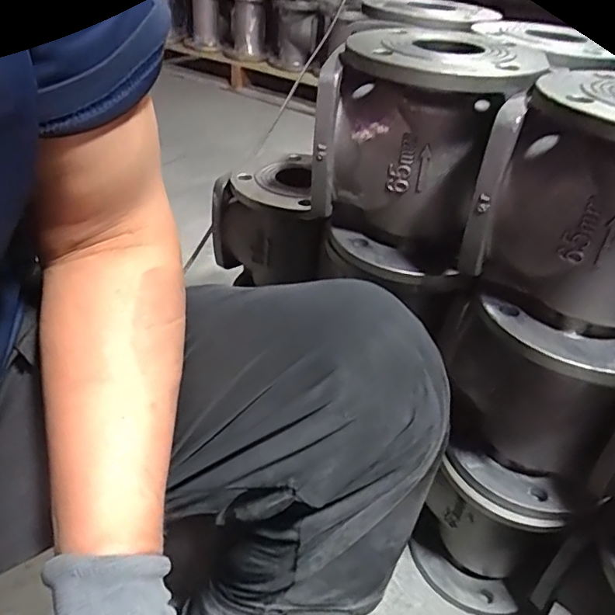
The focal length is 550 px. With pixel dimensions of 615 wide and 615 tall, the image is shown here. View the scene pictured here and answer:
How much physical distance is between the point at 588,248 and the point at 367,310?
20.4 centimetres

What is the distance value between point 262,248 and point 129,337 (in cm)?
42.0

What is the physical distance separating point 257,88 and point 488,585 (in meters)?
1.976

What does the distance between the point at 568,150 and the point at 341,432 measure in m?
0.248

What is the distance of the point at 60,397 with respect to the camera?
30.2cm

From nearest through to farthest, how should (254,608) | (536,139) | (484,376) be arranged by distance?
(536,139)
(254,608)
(484,376)

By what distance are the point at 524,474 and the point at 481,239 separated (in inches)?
10.55

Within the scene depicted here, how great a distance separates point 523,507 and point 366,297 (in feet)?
1.195

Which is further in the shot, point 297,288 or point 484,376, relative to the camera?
point 484,376

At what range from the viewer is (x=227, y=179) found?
72.2 cm

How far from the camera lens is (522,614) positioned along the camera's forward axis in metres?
0.649

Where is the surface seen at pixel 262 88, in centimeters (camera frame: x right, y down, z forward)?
(-17.6, -86.3, 216.3)

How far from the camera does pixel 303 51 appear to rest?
6.634ft

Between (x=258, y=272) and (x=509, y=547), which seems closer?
(x=509, y=547)

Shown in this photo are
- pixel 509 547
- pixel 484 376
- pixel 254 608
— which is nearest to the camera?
pixel 254 608

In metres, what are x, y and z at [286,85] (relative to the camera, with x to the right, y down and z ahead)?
(-0.082, -0.852, 2.099)

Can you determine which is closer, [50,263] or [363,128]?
[50,263]

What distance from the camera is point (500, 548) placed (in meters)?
0.625

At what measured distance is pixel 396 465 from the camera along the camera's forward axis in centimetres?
32.0

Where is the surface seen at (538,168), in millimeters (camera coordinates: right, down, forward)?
(167, -101, 396)

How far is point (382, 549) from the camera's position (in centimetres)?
43.6

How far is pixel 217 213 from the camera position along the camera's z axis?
29.46 inches

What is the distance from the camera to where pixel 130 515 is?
0.271 metres
